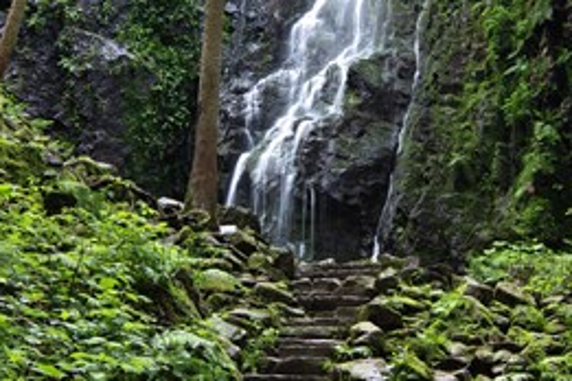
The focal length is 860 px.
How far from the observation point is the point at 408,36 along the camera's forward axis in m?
19.3

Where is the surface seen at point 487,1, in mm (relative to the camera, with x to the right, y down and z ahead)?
(3847, -3618, 16168)

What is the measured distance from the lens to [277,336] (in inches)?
338

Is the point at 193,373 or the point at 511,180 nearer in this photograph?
the point at 193,373

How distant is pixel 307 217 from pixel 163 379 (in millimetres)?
11524

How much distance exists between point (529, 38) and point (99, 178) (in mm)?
7861

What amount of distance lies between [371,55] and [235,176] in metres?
4.04

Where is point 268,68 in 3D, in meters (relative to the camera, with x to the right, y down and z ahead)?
(-0.42, -2.91, 20.41)

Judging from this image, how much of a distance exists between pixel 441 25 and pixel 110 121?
7625 millimetres

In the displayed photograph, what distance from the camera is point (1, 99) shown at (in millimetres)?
11963

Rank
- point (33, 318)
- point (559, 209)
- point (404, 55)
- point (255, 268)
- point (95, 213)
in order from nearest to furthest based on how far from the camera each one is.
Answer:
1. point (33, 318)
2. point (95, 213)
3. point (255, 268)
4. point (559, 209)
5. point (404, 55)

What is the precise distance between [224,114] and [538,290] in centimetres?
1130

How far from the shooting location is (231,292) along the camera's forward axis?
9381mm

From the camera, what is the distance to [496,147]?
47.8ft

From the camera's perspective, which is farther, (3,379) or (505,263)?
(505,263)

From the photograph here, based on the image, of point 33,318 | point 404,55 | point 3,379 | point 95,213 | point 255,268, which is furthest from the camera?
point 404,55

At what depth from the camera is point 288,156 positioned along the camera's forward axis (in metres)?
17.7

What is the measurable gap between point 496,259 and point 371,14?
9.84m

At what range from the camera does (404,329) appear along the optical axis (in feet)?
28.2

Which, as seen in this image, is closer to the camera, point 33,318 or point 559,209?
point 33,318

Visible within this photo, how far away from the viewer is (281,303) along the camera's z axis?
9603 millimetres

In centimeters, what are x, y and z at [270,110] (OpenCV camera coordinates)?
(-34, -179, 1911)

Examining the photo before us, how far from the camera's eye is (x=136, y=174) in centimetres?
1919
